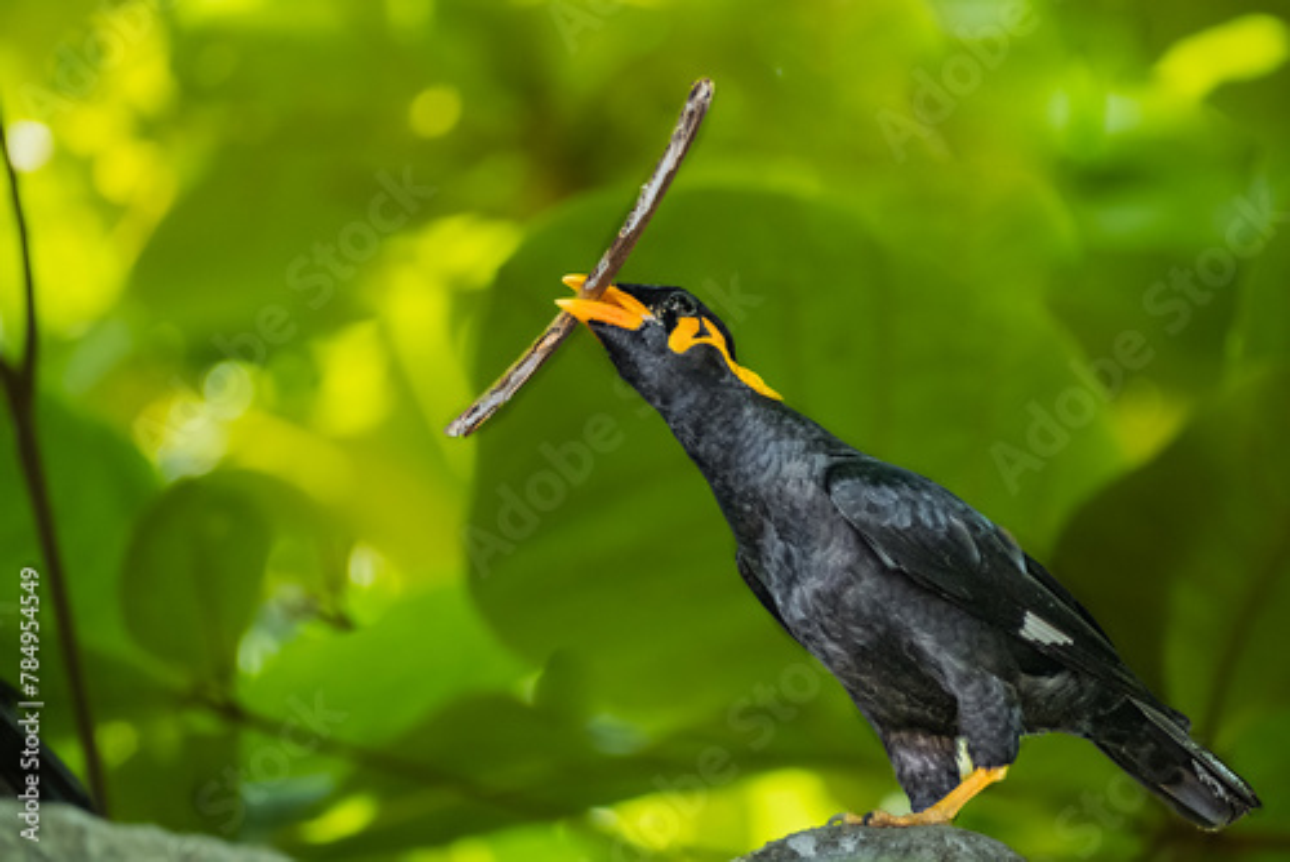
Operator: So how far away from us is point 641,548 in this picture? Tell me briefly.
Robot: Approximately 102.8 cm.
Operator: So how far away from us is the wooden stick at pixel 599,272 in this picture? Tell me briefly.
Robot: Approximately 72.1 cm.
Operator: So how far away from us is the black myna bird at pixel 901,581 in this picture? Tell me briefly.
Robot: Approximately 74.7 cm.
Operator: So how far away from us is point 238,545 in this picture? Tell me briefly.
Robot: Approximately 108.4 cm.
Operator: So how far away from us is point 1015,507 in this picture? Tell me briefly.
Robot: Approximately 105.6 cm.
